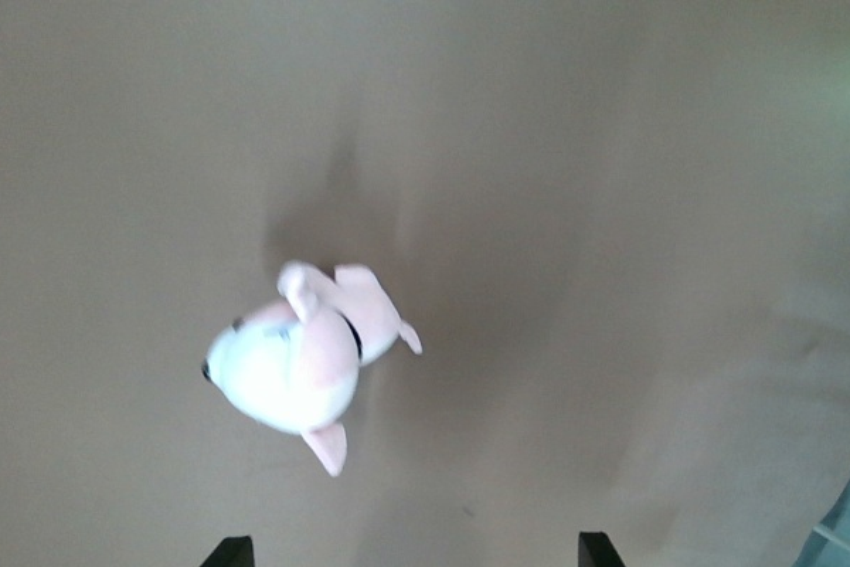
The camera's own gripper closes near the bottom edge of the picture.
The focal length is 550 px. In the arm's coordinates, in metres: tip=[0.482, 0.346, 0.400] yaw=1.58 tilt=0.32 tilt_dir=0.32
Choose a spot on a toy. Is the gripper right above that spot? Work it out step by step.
Toy: at (286, 362)
Spot straight below the gripper: (393, 233)
Gap right in the image ~ -0.081 m
Gap up in the image ~ -0.052 m
Image right, in the arm's axes = (cos(yaw), sin(yaw)) = (cos(1.58), sin(1.58)) = (-0.009, 1.000)
Image up, in the arm's axes = (-sin(yaw), cos(yaw)) = (-1.000, -0.009)
Move = gap right * image right + gap up * image up = -0.081 * (-0.009, 1.000) + (-0.052) * (-1.000, -0.009) = (0.053, -0.081) m
New position = tip + move = (0.482, 0.346) + (0.053, -0.081) = (0.535, 0.265) m
Length of the move = sqrt(0.053**2 + (-0.081)**2) = 0.097 m
Lined up (within 0.02 m)? 0.097 >= 0.02, so no
